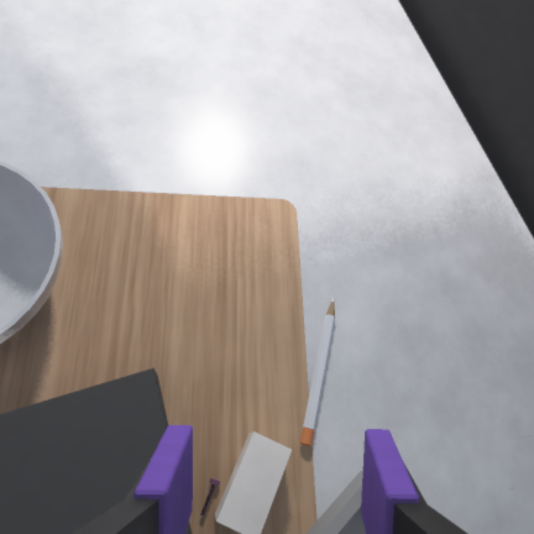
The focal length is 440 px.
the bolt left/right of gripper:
Left.
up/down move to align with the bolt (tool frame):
Down by 13.5 centimetres.
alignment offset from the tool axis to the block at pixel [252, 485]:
Left by 1.9 centimetres, then down by 11.4 centimetres.
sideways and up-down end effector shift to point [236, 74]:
Left by 5.1 centimetres, then up by 19.7 centimetres.
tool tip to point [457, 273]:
34.4 centimetres.
